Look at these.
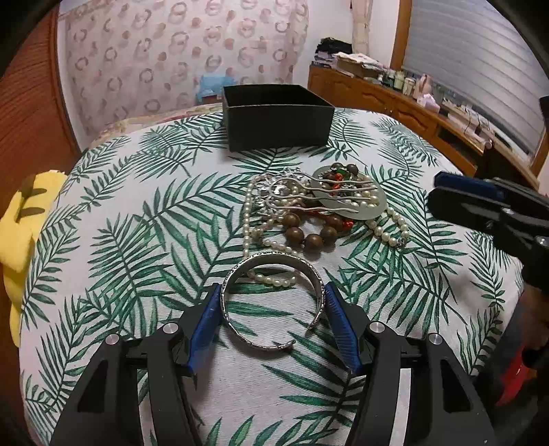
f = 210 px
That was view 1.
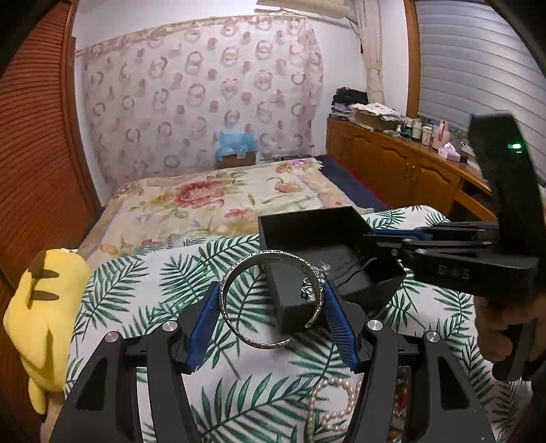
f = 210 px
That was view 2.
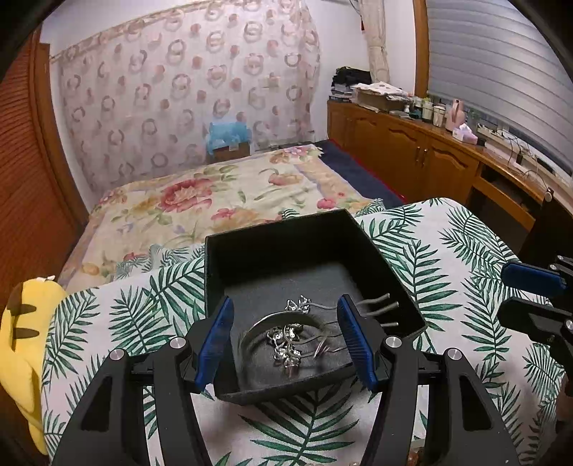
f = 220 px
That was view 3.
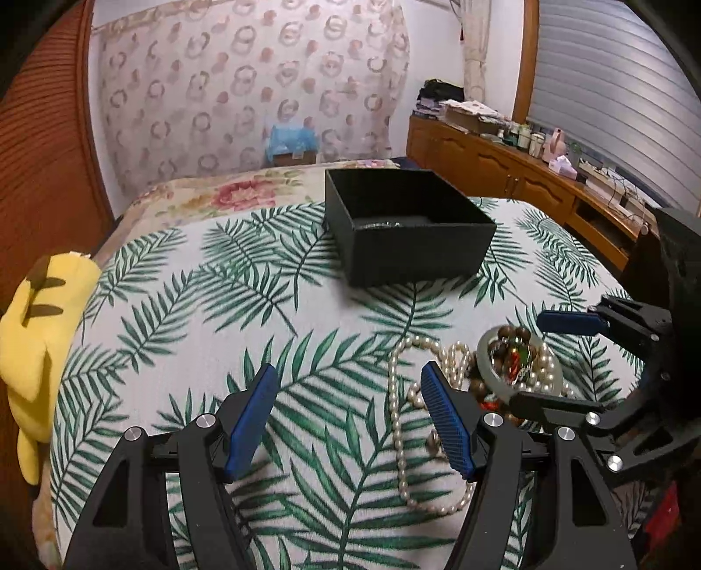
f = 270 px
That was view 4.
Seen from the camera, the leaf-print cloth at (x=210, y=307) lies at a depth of 19.2 centimeters.
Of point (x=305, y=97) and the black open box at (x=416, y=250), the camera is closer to the black open box at (x=416, y=250).
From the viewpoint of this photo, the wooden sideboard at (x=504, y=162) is 120.7 centimeters away.
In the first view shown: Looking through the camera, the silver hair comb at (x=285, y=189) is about 17.9 centimeters away.
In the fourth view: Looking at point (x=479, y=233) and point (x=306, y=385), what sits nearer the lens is point (x=306, y=385).
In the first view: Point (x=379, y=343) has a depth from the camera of 6.5 centimeters.
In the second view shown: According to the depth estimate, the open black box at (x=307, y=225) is 26.5 centimeters from the camera.
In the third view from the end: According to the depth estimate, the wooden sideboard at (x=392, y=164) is 133.5 centimeters from the camera.
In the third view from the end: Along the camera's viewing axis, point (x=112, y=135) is 136.2 centimeters out.
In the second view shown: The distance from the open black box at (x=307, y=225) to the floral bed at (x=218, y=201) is 78.0 centimeters.
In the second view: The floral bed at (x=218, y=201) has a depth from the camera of 97.2 centimeters.
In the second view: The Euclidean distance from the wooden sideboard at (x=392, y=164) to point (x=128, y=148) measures 226.7 centimeters.
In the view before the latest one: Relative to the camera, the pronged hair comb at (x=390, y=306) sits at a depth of 14.2 centimeters.
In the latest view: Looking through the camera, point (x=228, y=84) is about 125.5 centimeters away.
